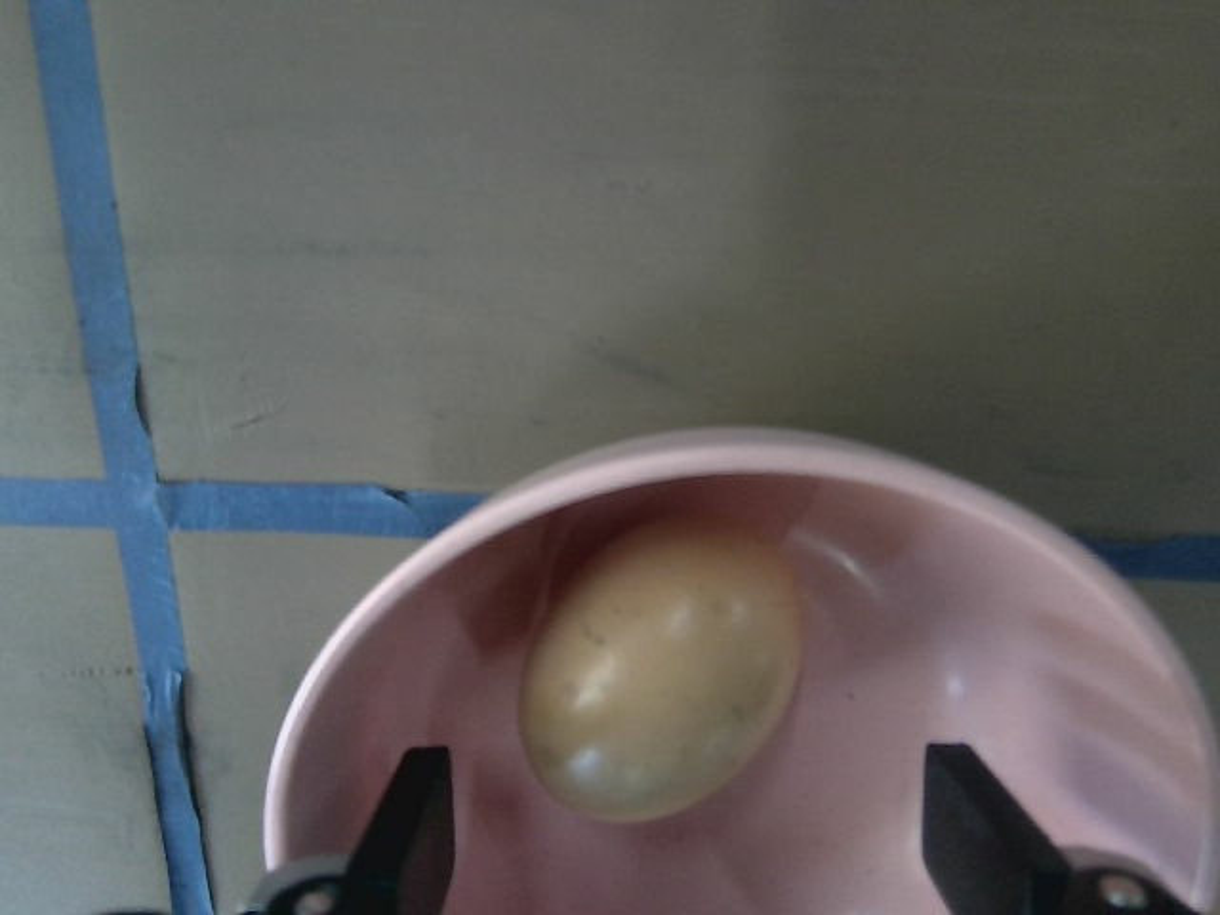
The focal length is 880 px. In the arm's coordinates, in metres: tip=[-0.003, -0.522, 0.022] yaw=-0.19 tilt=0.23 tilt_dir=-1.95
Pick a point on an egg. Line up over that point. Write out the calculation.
Egg: at (662, 662)
Spot straight below the gripper: (683, 776)
Gap right in the picture ≈ -0.004 m
Gap up in the picture ≈ 0.032 m
Picture right, in the arm's axes = (cos(yaw), sin(yaw)) = (cos(-0.19), sin(-0.19)) = (0.982, -0.189)
Picture up, in the arm's axes = (-sin(yaw), cos(yaw)) = (0.189, 0.982)
Move = gap right × picture right + gap up × picture up = -0.004 × (0.982, -0.189) + 0.032 × (0.189, 0.982) = (0.002, 0.032) m
Goal = tip + move = (-0.003, -0.522) + (0.002, 0.032) = (-0.001, -0.490) m
Distance to move = √(0.002² + 0.032²) = 0.032 m
Lined up already (within 0.02 m)? 0.032 ≥ 0.02, so no
